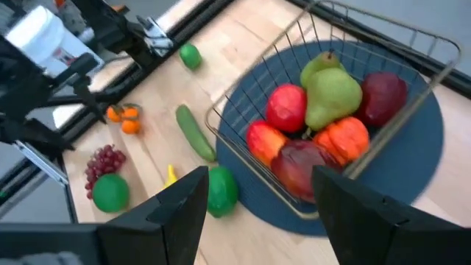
Query: Which of the green fruit at (223, 194) or the pear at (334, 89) would a right-to-left scan of the image pass over second?
Result: the green fruit
Query: Suppose a laser rangefinder on the camera measures both. Which reflection returns sooner, the pear or the cucumber?
Result: the pear
Query: If motion from the green fruit at (223, 194)'s position to the pear's position continued one more equal step, would it end up to the right or left of the pear?
Result: right
Query: Suppose a haze effect is added that grows stronger toward the bottom of the picture; which of the cucumber or the green fruit at (223, 194) looks hazier?
Result: the green fruit
